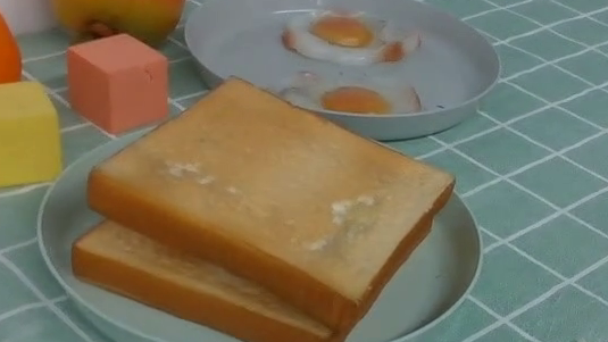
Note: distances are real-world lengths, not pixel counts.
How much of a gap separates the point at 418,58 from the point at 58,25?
8.62 inches

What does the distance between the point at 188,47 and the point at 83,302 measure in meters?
0.274

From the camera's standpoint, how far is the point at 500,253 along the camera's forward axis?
18.65 inches

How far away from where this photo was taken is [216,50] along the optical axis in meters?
0.625

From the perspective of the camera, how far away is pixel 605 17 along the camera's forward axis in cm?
75.9

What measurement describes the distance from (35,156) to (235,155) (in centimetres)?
10.7

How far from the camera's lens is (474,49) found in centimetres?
65.3

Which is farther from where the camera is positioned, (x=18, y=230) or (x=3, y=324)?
(x=18, y=230)

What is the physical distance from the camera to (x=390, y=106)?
22.80 inches

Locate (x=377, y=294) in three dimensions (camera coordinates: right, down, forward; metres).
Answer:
(0.030, 0.051, 0.422)

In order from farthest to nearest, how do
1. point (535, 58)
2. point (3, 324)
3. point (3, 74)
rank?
point (535, 58), point (3, 74), point (3, 324)

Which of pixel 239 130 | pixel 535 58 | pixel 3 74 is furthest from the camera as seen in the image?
pixel 535 58

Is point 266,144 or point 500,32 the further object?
point 500,32

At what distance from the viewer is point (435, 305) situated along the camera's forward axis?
42.8 cm

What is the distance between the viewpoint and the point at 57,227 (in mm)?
444

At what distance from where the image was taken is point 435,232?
47.0 centimetres

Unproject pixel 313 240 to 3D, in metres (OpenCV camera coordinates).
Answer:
(0.003, 0.027, 0.395)

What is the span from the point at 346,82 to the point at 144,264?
0.225 m

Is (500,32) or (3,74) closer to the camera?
(3,74)

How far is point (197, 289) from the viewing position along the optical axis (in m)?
0.401

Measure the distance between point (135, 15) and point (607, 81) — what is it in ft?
0.975

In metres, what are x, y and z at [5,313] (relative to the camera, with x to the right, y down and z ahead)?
(-0.116, 0.056, 0.407)
